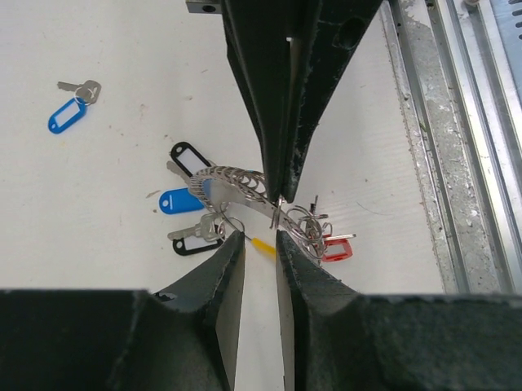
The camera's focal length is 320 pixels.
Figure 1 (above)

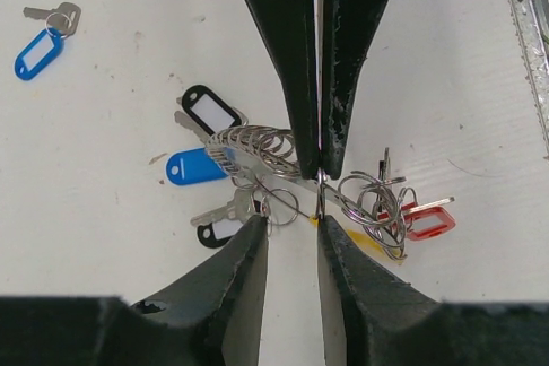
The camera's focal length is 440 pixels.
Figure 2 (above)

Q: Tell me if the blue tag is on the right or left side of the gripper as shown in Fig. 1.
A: Left.
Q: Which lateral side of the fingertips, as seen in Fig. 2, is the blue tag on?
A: Left.
